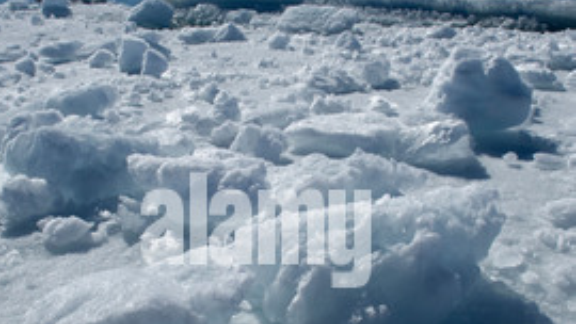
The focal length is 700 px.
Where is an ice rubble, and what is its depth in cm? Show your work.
Location: (483, 94)
Edges: (436, 82), (530, 107)
Size in the image = √((530 − 436)² + (107 − 82)²) = 97 px
True size ≈ 43.0 cm
Depth = focal length × true size ÷ size in the image = 700 × 43.0 ÷ 97 = 310.3 cm
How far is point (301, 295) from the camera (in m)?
1.553
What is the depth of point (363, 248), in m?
1.629
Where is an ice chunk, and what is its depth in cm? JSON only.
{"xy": [397, 276], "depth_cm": 160.4}
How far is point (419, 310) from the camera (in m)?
1.596
